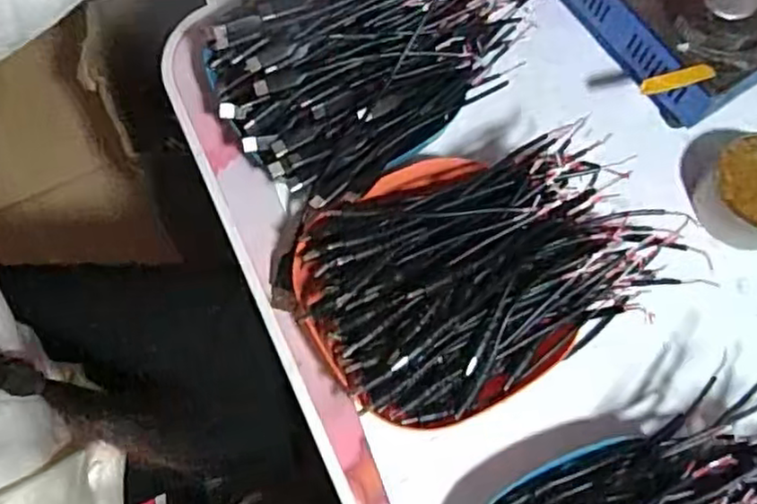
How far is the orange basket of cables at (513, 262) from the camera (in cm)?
38.1
